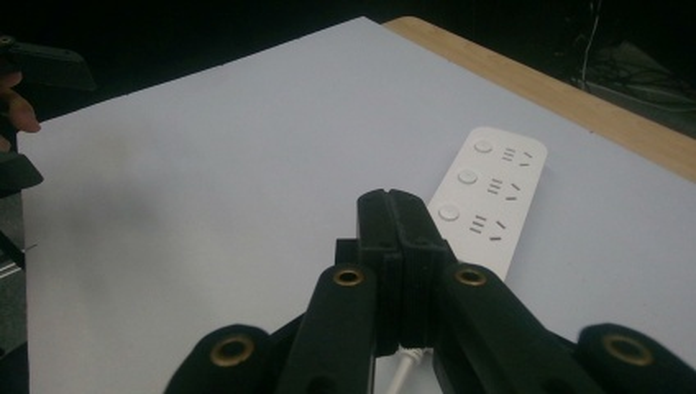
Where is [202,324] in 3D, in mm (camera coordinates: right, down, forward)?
(-100, 87, 245)

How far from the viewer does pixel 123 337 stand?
0.793 feet

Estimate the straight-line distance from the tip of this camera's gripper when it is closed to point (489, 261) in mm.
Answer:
146

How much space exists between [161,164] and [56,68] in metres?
0.136

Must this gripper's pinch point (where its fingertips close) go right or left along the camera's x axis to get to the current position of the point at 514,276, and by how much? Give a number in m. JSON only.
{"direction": "right", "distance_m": 0.112}

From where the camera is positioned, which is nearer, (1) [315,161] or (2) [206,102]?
(1) [315,161]

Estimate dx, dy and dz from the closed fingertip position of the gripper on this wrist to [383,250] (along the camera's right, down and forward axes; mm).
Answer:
(-1, 3, -36)

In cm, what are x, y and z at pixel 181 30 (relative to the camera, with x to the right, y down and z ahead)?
(-25.1, -25.4, 53.6)

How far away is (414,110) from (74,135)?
1.269 ft

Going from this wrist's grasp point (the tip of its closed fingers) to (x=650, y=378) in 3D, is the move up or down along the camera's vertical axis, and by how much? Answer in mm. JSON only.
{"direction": "down", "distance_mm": 17}

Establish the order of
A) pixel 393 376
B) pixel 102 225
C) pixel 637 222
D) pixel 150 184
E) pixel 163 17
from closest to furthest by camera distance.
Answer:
pixel 393 376, pixel 637 222, pixel 102 225, pixel 150 184, pixel 163 17

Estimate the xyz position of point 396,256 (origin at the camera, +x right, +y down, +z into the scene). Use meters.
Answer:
(0.010, 0.012, 0.075)

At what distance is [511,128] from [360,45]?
259mm

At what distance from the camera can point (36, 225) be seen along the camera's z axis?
0.314 meters

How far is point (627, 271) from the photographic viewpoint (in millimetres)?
254

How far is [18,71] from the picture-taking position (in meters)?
0.230

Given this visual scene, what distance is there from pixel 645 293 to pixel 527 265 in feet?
0.249

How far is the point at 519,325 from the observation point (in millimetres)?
56

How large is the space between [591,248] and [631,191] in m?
0.081

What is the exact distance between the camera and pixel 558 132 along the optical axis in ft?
1.178

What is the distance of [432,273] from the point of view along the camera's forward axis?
0.075 metres

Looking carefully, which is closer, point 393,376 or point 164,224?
point 393,376

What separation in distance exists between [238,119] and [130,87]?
8.82 inches

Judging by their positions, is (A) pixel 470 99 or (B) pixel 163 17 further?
(B) pixel 163 17

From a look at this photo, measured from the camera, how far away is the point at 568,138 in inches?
13.85

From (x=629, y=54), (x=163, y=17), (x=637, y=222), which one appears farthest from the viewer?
(x=629, y=54)

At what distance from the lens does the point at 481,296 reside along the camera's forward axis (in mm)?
64
